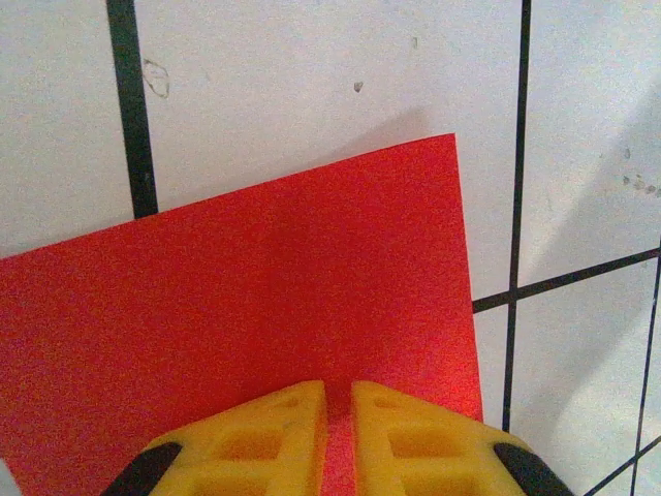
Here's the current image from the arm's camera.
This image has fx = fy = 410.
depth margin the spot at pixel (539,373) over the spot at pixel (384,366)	4.3 cm
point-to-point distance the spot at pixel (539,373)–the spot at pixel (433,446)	8.7 cm
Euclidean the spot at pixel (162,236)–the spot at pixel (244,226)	1.4 cm
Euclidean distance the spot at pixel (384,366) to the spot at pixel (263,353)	3.1 cm
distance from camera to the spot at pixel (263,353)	8.1 cm
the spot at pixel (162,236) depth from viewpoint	6.8 cm
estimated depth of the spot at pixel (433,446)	7.1 cm
